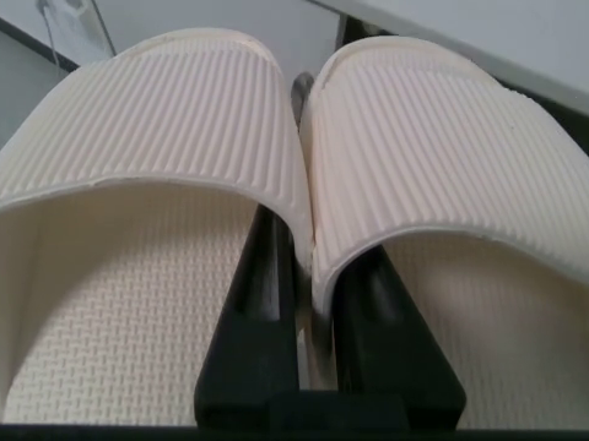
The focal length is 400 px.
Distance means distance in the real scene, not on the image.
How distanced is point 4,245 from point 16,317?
0.99 inches

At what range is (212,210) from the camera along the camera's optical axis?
0.15m

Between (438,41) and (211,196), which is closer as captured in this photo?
(211,196)

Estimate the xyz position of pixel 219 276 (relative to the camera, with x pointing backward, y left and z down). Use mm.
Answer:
(-138, 26, 19)

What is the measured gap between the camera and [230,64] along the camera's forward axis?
0.15 metres

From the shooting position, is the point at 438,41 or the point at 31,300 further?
the point at 438,41

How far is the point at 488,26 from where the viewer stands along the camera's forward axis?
243 millimetres

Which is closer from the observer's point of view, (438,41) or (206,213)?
(206,213)

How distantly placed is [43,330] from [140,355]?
0.114ft

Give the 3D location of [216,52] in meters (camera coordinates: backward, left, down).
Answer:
(-0.159, 0.032, -0.068)

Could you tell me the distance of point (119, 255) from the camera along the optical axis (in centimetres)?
13.9

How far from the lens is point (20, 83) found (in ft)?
4.47

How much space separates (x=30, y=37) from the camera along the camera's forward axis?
1.37 m

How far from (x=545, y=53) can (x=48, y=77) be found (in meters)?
1.57

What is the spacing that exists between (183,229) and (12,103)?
1.55m

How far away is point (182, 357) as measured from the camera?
0.397 feet

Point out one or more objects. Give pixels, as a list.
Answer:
- slippers [134, 135]

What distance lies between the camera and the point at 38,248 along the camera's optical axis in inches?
5.21
